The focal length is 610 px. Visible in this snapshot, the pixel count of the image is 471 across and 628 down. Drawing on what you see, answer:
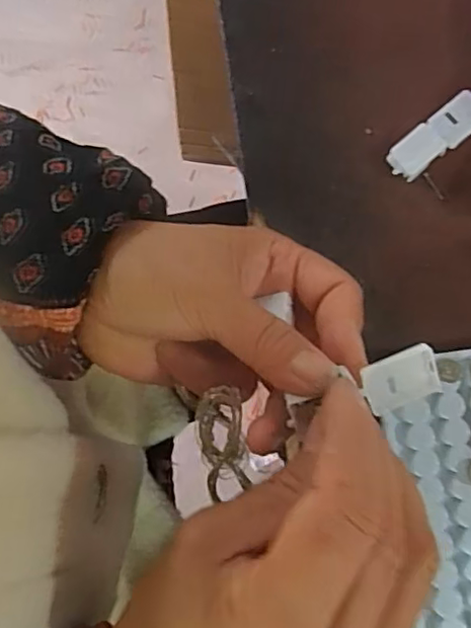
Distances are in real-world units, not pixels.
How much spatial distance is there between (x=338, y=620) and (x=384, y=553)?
0.069ft

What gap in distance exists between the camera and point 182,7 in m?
0.830

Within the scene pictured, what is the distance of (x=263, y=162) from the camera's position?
0.308 meters

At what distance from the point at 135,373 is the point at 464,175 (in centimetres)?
18.7

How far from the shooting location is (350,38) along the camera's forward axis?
31.1 cm

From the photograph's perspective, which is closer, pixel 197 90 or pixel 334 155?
pixel 334 155

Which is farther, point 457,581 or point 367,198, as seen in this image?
point 367,198

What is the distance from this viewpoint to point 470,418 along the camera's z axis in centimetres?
27.4

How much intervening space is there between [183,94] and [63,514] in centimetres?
72.5

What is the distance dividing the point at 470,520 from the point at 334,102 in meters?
0.212

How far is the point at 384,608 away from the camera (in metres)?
0.177

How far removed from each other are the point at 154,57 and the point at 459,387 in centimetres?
99.5

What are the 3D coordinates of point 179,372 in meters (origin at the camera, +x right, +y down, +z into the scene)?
(-0.022, 0.023, 0.252)

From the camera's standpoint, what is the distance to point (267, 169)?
1.006 ft

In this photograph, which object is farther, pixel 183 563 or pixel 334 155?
pixel 334 155

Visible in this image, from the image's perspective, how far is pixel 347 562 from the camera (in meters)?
0.163

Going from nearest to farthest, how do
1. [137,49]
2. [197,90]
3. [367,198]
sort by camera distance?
[367,198], [197,90], [137,49]

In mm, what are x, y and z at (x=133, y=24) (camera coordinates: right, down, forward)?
(-189, -539, 1102)

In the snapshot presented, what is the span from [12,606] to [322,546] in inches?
4.17

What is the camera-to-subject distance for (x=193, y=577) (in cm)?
18.8

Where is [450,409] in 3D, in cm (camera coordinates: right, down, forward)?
(9.8, 4.3, 27.4)

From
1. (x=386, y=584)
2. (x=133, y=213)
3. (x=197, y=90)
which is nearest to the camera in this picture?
(x=386, y=584)

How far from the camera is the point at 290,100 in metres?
0.311
